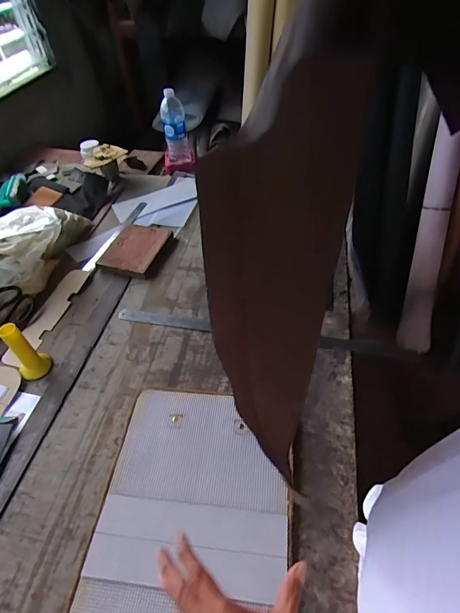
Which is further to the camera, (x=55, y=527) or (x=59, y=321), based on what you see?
(x=59, y=321)

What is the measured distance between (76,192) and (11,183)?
0.188 metres

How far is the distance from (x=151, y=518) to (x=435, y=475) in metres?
0.402

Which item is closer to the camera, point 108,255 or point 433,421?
point 108,255

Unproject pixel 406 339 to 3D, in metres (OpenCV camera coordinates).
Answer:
(0.838, 0.156, 1.714)

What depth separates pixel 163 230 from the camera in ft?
3.387

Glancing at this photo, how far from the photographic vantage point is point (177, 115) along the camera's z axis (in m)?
1.258

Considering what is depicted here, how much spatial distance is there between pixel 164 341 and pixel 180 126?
85.8cm

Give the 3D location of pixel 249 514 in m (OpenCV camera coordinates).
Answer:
(0.029, 0.301, 0.523)

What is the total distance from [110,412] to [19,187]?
2.924 feet

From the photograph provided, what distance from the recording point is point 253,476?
0.562 metres

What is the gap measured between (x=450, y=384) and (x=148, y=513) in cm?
148.1

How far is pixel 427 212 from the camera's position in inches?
59.61

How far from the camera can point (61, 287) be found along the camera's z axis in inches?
35.83

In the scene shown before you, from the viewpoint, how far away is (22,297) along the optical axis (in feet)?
2.823

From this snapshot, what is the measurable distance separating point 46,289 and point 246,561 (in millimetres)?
726

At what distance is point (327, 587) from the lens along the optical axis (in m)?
0.473

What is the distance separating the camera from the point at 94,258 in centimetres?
100.6

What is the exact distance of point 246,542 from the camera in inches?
19.85

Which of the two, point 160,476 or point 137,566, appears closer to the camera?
point 137,566

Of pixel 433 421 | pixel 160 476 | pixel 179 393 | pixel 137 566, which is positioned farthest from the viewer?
pixel 433 421

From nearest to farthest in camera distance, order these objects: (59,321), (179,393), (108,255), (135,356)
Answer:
(179,393) < (135,356) < (59,321) < (108,255)

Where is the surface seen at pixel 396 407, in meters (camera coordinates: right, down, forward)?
(0.754, 0.460, 1.643)
